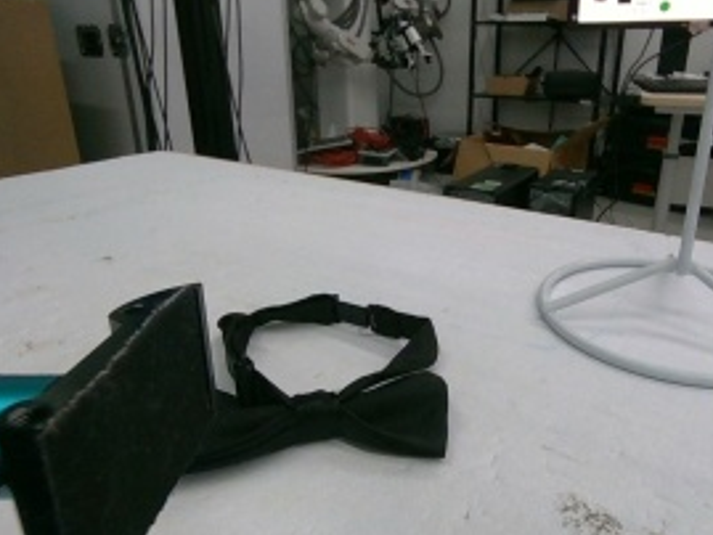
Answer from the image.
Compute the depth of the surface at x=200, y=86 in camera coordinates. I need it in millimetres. 1466 millimetres
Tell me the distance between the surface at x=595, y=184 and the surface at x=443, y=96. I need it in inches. 71.1 inches
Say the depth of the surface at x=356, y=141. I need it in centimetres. 310.3 centimetres
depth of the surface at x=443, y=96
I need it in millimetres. 3493 millimetres
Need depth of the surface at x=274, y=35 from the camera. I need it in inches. 98.3 inches
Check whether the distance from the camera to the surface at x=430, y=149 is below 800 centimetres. yes
